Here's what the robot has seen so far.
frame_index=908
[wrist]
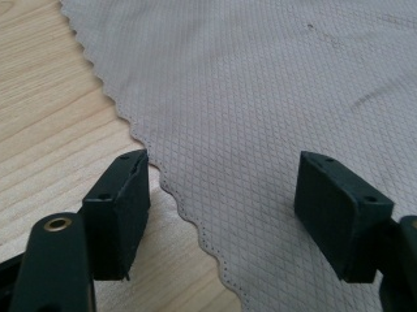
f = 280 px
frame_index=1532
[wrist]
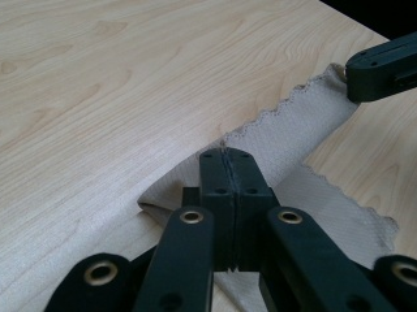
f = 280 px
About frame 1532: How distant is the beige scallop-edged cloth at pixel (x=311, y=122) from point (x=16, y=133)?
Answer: around 0.193 metres
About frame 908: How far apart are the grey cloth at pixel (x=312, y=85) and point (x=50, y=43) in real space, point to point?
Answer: around 0.141 metres
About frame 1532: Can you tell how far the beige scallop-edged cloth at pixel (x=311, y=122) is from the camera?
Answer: around 0.148 metres
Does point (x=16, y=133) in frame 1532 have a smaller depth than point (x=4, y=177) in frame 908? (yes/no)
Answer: no
